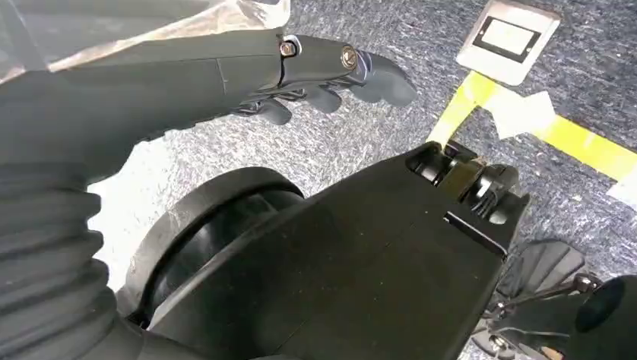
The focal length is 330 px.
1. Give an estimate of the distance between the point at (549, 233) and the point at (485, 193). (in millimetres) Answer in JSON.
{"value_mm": 318}
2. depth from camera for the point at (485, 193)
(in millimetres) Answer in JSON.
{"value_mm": 193}
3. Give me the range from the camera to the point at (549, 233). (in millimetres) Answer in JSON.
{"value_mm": 425}
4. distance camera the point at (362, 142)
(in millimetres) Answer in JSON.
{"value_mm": 581}
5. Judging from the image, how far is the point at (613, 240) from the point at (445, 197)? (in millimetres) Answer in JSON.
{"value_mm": 367}
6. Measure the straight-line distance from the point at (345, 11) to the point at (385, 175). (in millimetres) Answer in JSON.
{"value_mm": 507}
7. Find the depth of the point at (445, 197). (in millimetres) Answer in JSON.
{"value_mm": 178}
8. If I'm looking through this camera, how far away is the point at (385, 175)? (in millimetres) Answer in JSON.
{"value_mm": 181}
